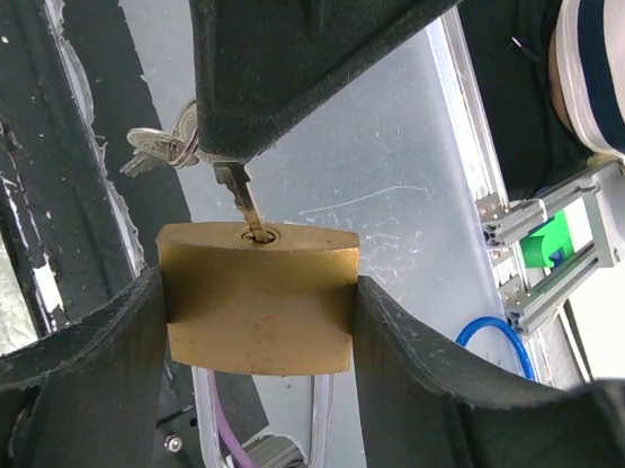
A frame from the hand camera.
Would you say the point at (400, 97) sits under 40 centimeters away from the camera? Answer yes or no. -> No
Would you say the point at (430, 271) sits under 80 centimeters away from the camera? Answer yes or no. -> Yes
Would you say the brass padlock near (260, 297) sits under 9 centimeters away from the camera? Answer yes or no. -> No
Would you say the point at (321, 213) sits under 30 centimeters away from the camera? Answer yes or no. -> No
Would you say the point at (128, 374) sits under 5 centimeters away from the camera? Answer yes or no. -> No
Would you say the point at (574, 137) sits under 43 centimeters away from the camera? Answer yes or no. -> No
